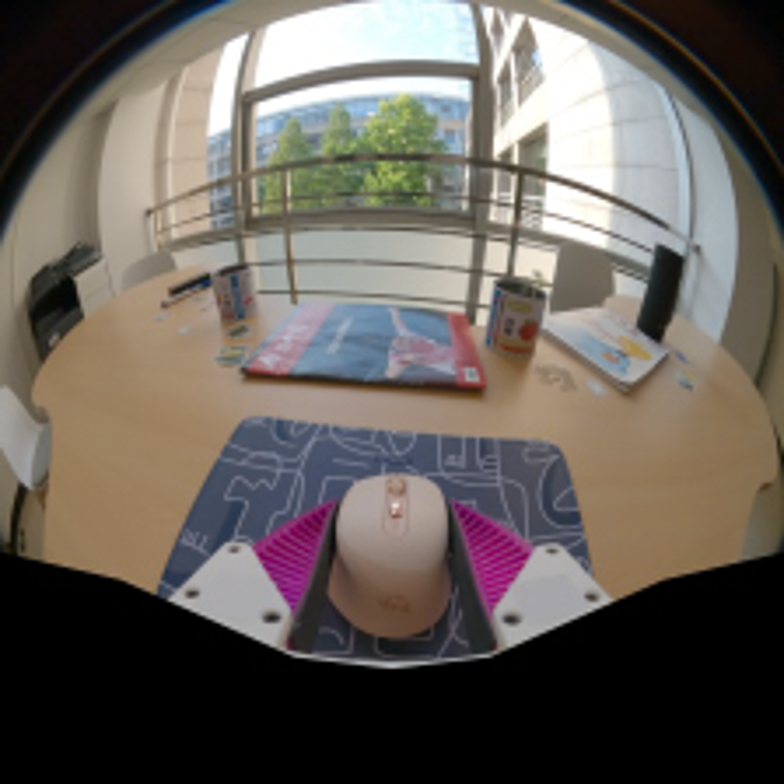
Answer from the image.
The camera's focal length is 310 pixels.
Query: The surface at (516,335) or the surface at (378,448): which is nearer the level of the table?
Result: surface at (378,448)
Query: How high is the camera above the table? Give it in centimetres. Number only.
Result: 20.1
